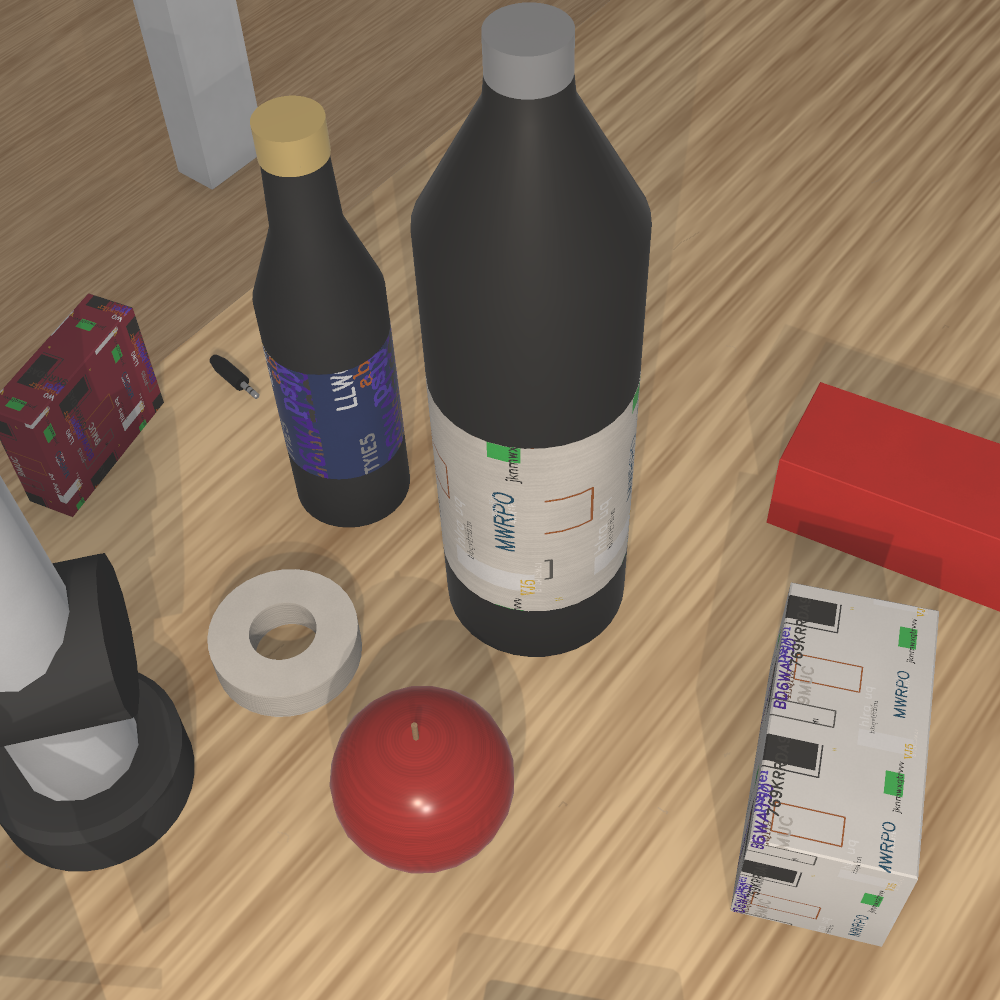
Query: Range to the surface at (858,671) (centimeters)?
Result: 56.2 cm.
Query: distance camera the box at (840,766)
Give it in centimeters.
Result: 53.6 cm.
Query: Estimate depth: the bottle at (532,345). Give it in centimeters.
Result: 48.7 cm.
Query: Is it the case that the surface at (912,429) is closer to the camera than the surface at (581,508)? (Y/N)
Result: N.
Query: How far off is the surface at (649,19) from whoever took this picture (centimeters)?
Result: 97.8 cm.
